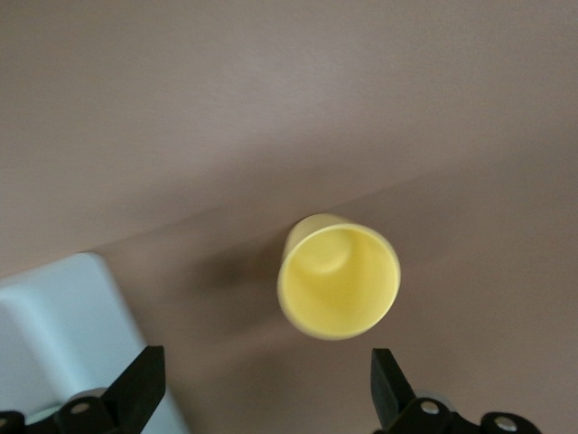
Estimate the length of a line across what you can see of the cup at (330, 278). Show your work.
Physical size ≈ 7.9 cm
Opposite edges: (281, 259), (393, 302)
Apparent size = √((393 - 281)² + (302 - 259)²) = 120 px
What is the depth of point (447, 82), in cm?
27.5
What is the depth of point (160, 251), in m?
0.292
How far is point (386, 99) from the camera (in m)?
0.275
